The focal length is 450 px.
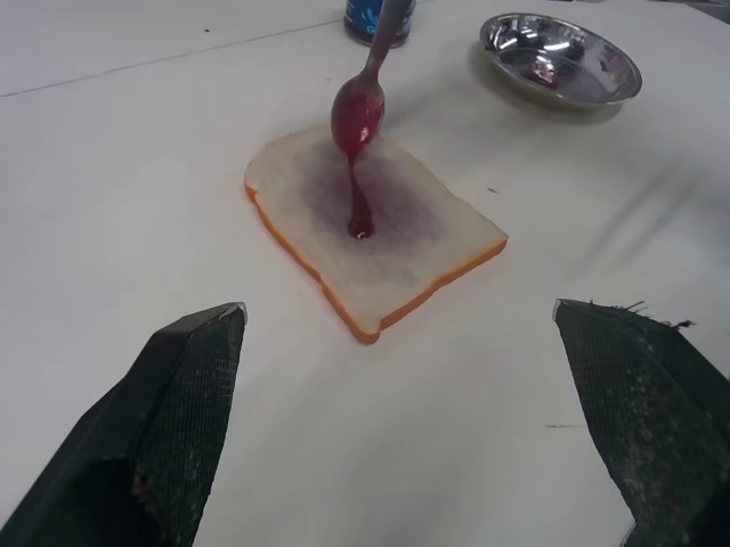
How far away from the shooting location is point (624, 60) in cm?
37.7

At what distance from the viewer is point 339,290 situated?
8.38 inches

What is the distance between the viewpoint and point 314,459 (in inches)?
6.55

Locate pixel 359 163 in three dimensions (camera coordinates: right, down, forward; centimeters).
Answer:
(-0.3, -6.7, 26.5)

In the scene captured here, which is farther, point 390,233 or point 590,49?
point 590,49

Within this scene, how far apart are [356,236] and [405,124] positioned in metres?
0.124

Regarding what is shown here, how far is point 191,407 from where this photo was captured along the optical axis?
0.236ft

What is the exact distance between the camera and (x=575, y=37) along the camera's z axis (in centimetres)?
40.6

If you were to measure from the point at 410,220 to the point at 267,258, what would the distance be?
79mm

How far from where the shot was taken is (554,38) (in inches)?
16.16

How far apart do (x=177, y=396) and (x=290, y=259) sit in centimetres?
16.4

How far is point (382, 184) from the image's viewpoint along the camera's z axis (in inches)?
10.17

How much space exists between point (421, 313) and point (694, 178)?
265 millimetres

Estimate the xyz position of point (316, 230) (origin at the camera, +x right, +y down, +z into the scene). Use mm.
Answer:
(-25, -24, 232)

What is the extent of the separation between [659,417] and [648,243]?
0.255 metres

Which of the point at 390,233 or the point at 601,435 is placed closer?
the point at 601,435

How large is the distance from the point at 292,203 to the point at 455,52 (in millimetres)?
249

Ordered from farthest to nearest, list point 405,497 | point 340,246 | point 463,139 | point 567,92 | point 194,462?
point 567,92 > point 463,139 > point 340,246 > point 405,497 > point 194,462

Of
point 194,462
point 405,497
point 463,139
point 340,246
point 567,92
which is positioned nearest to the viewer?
point 194,462

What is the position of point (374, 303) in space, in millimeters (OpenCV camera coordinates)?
(5, 12, 211)

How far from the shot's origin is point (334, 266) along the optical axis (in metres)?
0.221

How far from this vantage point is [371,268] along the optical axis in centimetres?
22.3

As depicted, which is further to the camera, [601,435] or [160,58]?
[160,58]
